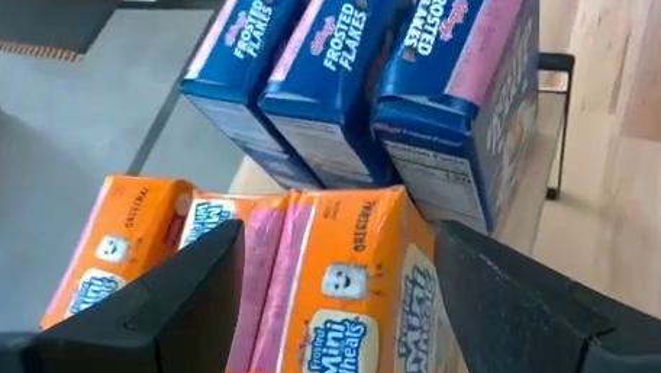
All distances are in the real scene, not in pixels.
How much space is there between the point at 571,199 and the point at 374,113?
285 millimetres

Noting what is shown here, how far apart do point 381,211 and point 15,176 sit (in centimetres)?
255.8

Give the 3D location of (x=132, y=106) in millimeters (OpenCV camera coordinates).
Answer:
(-908, -365, 2084)

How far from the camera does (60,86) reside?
93.93 inches

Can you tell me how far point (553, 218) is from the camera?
391 mm

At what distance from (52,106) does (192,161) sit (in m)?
1.10

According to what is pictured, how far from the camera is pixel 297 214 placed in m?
0.16

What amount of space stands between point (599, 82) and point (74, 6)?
10.089 feet

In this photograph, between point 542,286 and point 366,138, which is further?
point 366,138

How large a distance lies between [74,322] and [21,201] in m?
2.46

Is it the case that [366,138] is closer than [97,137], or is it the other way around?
[366,138]

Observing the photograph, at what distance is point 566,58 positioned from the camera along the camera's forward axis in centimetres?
24.5

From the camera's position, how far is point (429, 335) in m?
0.18

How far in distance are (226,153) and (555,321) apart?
5.690 ft

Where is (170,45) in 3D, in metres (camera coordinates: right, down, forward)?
(-0.769, -0.674, 2.174)

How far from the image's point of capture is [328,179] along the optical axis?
238mm

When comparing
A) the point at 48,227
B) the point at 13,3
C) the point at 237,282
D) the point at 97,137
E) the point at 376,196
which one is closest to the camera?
the point at 237,282

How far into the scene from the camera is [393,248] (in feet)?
0.48

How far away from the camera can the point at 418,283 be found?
17.3 cm

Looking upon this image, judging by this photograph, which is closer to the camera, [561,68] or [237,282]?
[237,282]

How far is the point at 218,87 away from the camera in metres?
0.20

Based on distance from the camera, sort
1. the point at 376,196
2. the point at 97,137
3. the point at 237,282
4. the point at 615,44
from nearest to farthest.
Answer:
the point at 237,282, the point at 376,196, the point at 615,44, the point at 97,137

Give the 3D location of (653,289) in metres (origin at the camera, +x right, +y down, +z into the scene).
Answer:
(0.227, 0.072, 0.347)
